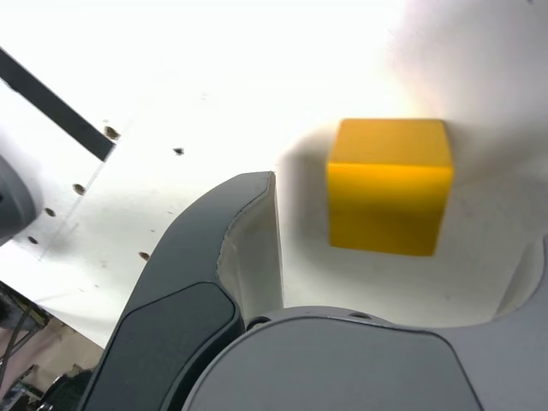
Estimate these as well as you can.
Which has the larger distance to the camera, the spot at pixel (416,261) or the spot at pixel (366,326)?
the spot at pixel (416,261)

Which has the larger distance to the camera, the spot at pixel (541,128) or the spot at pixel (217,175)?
the spot at pixel (217,175)

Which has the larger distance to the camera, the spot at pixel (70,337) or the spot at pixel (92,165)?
the spot at pixel (70,337)

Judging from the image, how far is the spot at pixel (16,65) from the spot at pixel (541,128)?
~25.1 centimeters

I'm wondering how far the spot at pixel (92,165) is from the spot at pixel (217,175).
~8.9 centimeters

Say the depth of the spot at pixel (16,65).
~18.0 centimeters

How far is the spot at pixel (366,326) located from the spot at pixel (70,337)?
~257.2 centimeters

